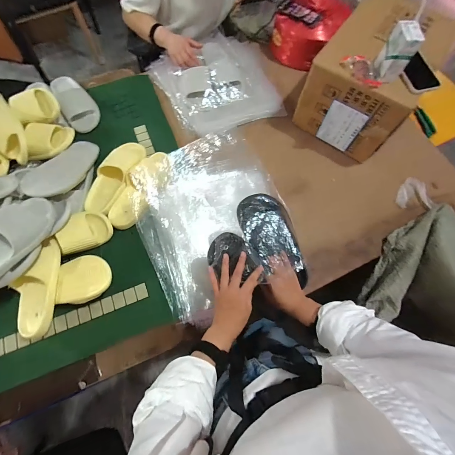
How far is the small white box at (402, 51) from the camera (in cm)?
59.3
